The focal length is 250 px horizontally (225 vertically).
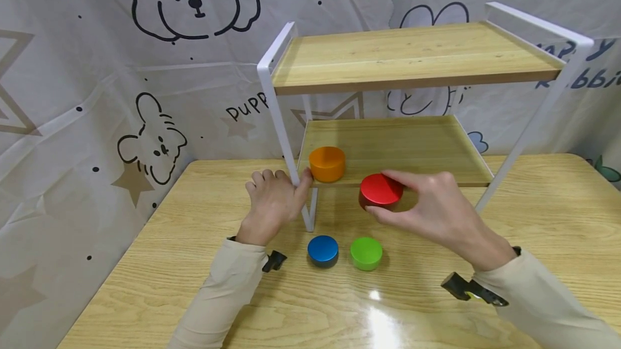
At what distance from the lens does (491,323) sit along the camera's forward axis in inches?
13.62

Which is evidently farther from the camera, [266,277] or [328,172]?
[266,277]

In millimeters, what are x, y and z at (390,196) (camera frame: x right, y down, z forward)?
(100, 31, 307)

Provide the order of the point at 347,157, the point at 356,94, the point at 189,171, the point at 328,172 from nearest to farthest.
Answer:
the point at 328,172 → the point at 347,157 → the point at 356,94 → the point at 189,171

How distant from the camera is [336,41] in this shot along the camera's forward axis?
1.170ft

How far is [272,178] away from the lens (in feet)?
1.28

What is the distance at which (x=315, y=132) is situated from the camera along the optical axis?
0.48 meters

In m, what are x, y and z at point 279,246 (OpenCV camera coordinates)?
(-0.060, 0.155, 0.477)

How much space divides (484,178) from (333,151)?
0.22 meters

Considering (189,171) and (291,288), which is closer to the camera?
(291,288)

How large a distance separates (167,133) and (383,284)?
2.099 feet

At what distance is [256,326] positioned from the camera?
38.0 centimetres

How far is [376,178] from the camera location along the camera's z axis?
1.069ft

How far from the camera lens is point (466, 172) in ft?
1.16

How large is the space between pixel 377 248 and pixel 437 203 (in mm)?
193

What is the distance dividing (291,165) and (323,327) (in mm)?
276

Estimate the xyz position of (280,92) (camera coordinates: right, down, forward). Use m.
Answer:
(-0.032, -0.098, 0.265)

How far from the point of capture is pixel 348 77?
0.26 m

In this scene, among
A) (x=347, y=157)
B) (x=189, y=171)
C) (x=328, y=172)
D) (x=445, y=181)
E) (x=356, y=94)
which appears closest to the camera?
(x=445, y=181)

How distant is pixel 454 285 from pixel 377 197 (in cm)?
14.5

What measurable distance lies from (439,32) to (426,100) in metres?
0.21

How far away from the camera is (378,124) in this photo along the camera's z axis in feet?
1.57

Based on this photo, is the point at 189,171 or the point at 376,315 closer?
the point at 376,315
